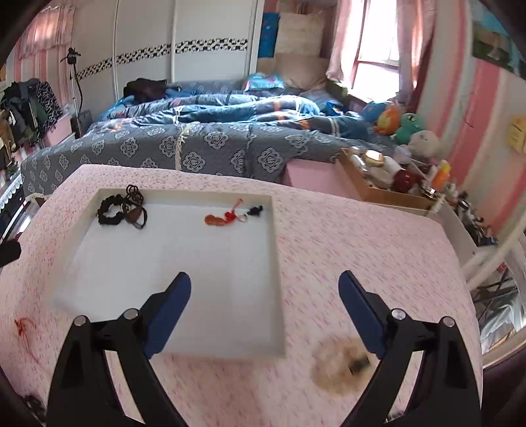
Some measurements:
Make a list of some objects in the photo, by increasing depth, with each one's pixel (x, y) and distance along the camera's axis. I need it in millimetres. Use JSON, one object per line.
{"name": "white tray", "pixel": [233, 309], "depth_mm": 219}
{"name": "cardboard box", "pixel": [367, 193], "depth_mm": 480}
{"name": "pink box", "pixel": [322, 177], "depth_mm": 625}
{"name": "white plush toy", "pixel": [425, 144], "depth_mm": 688}
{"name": "green plush toy", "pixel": [411, 123], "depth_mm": 795}
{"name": "orange plush toy", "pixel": [389, 121], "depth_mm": 947}
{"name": "blue blanket", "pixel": [295, 112], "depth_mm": 1191}

